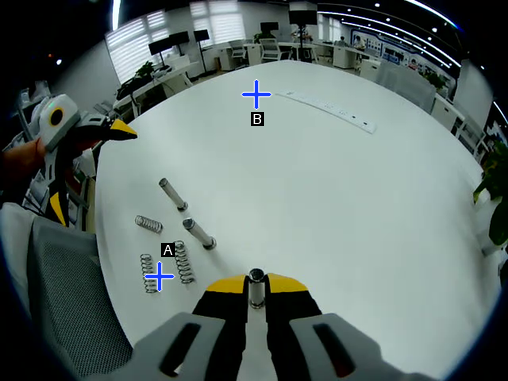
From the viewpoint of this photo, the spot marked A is 16.8 centimetres away.
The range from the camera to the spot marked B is 43.5 centimetres.
